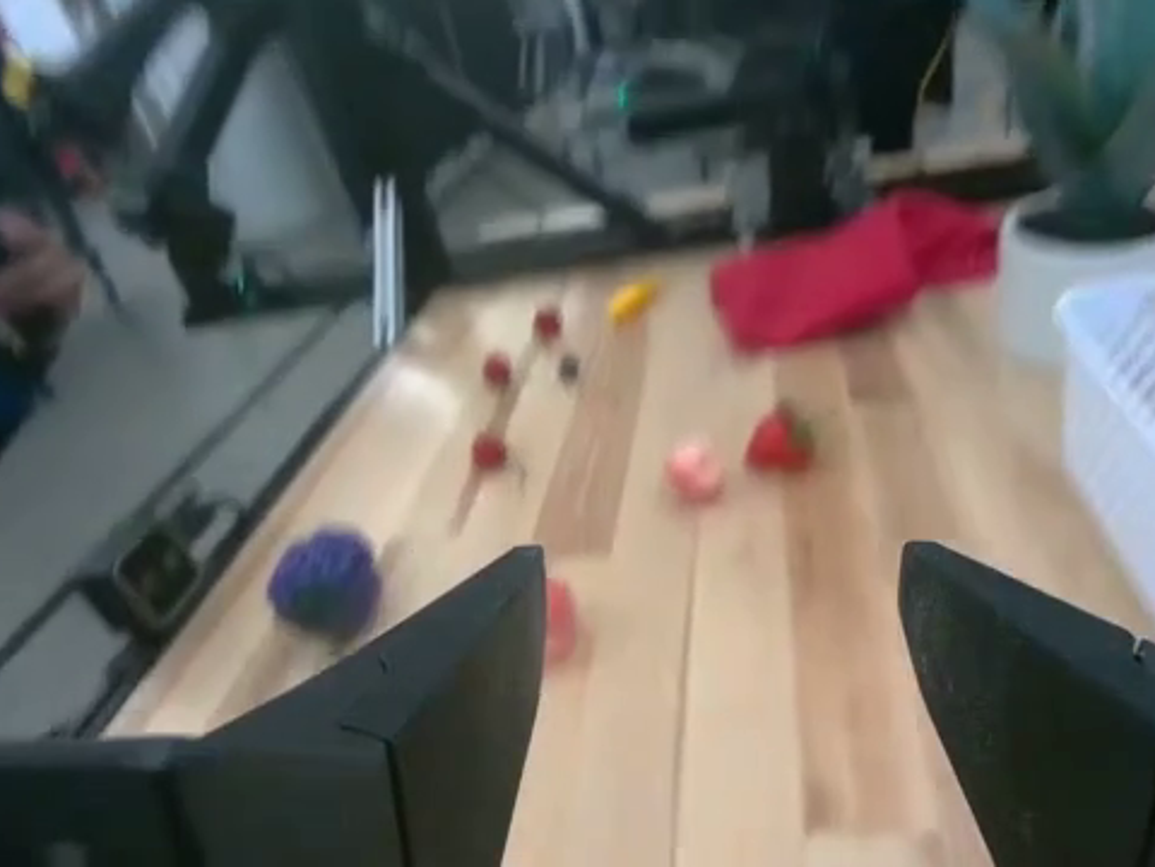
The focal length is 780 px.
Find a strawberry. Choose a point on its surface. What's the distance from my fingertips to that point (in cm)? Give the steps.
Where the fingertips would meet: pixel (725, 571), depth ≈ 10.9 cm
Strawberry: pixel (778, 449), depth ≈ 41.8 cm
Ahead = object depth - fingertip depth = 41.8 - 10.9 = 30.9 cm
Right of the fingertips ≈ 5.8 cm
Down from the fingertips ≈ -1.2 cm
Total distance = √(ahead² + right² + down²) = √(30.9² + 5.8² + (-1.2)²) = 31.5 cm
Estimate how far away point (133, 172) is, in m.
0.729
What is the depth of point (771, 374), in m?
0.511
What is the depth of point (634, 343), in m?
0.588
